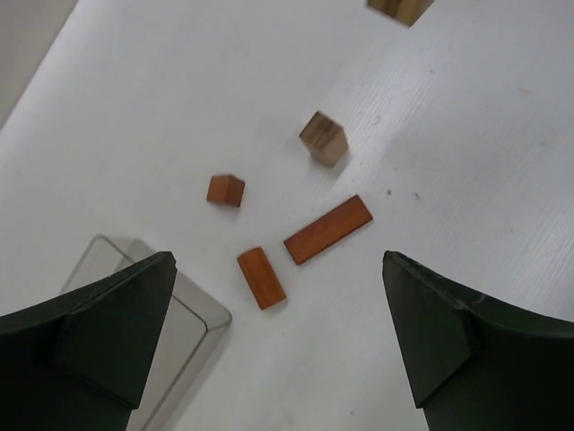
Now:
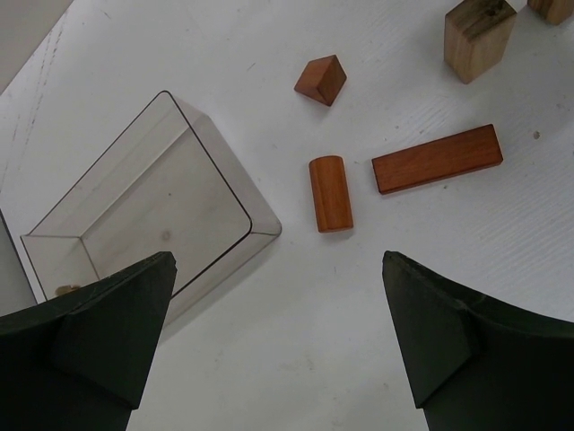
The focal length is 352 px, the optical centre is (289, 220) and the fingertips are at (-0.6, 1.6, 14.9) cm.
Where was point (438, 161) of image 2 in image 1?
[330, 230]
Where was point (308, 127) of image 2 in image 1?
[227, 228]
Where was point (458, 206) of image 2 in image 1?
[356, 257]
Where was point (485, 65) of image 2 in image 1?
[339, 155]
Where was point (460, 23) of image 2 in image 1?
[310, 140]
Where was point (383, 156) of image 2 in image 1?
[291, 237]
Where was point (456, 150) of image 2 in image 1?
[339, 219]
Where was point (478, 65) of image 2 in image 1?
[333, 157]
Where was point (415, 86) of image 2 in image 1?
[297, 177]
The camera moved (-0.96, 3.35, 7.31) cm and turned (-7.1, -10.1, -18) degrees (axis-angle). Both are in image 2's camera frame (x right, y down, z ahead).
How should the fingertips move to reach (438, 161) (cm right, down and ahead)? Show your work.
In image 1: (330, 230)
Lens distortion: small
Corrected for the turn = (330, 230) rotated by (7.1, 10.1, 18) degrees = (396, 209)
Shift in y = 209 − 161 = 48 px
Pixels from centre = 209 − 220 = -11 px
Depth = (focal length × move down − pixels from centre × move ahead) ÷ shift = (352 × 3.35 − (-11) × 7.31) ÷ 48 = (1179.2 − (-80.41)) ÷ 48 = 1259.61 ÷ 48 = 26.2 cm
Right of the camera = (x − centre x) × depth ÷ focal length = (438 − 289) × 26.2 ÷ 352 = 11.1 cm
Down from the camera = (y − centre y) × depth ÷ focal length = (161 − 220) × 26.2 ÷ 352 = -4.4 cm
Offset = (right, down, depth) − fingertips = (11.1, -4.4, 26.2) − (-0.6, 1.6, 14.9) = (11.7, -6.0, 11.3) cm
Between the fingers? no
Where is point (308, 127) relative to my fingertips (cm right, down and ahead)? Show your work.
In image 1: (227, 228)
Lens distortion: small
Corrected for the turn = (227, 228) rotated by (7.1, 10.1, 18) degrees = (296, 175)
Shift in y = 175 − 127 = 48 px
Pixels from centre = 175 − 220 = -45 px
Depth = (focal length × move down − pixels from centre × move ahead) ÷ shift = (352 × 3.35 − (-45) × 7.31) ÷ 48 = (1179.2 − (-328.95)) ÷ 48 = 1508.15 ÷ 48 = 31.4 cm
Right of the camera = (x − centre x) × depth ÷ focal length = (308 − 289) × 31.4 ÷ 352 = 1.7 cm
Down from the camera = (y − centre y) × depth ÷ focal length = (127 − 220) × 31.4 ÷ 352 = -8.3 cm
Offset = (right, down, depth) − fingertips = (1.7, -8.3, 31.4) − (-0.6, 1.6, 14.9) = (2.3, -9.9, 16.5) cm
Between the fingers? no
